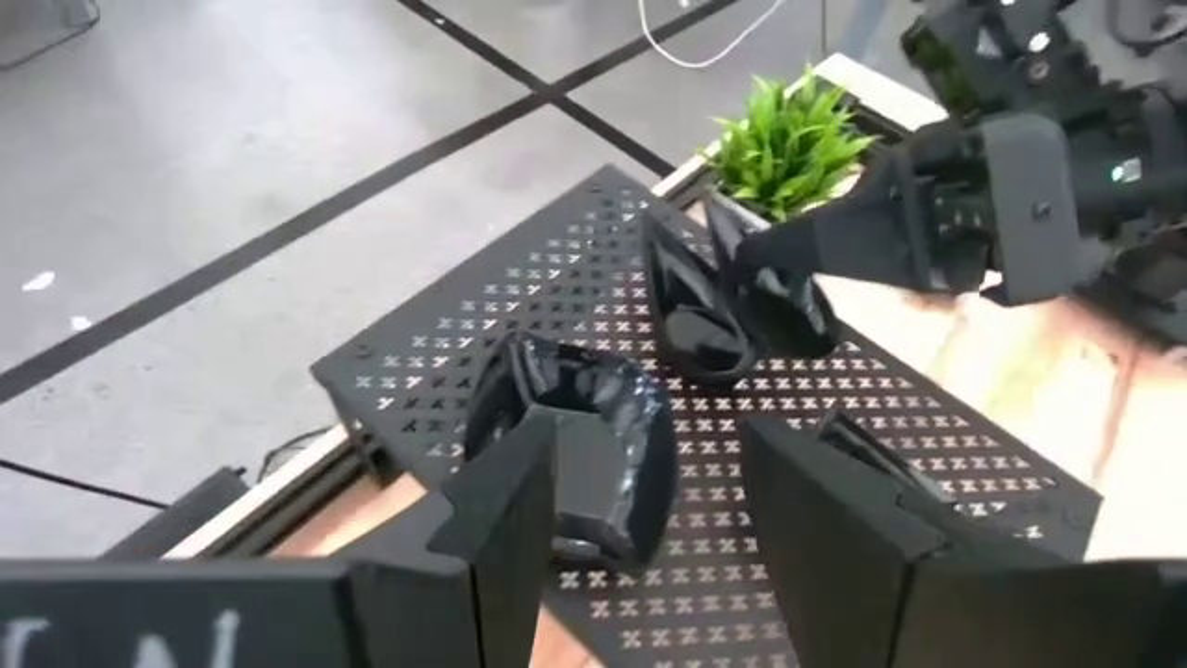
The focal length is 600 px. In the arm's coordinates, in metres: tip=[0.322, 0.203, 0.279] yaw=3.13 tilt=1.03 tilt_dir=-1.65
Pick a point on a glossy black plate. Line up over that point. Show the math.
Glossy black plate: at (590, 455)
Going straight down, the gripper lands at: (578, 638)
Offset right in the image ≈ 0.002 m
Offset up in the image ≈ 0.068 m
Image right, in the arm's axes = (cos(yaw), sin(yaw)) = (cos(3.13), sin(3.13)) = (-1.000, 0.012)
Image up, in the arm's axes = (-sin(yaw), cos(yaw)) = (-0.012, -1.000)
Move = offset right * image right + offset up * image up = 0.002 * (-1.000, 0.012) + 0.068 * (-0.012, -1.000) = (-0.003, -0.068) m
Goal = tip + move = (0.322, 0.203) + (-0.003, -0.068) = (0.319, 0.135) m
Distance to move = sqrt((-0.003)^2 + (-0.068)^2) = 0.068 m
Lined up before the move (within 0.02 m)? 0.068 >= 0.02, so no
